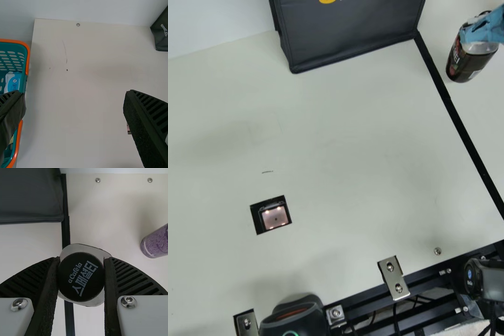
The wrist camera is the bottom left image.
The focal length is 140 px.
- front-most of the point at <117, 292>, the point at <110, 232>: The point at <117, 292>
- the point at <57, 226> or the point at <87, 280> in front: The point at <87, 280>
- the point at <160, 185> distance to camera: 35.4cm
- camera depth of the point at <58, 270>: 10.8cm
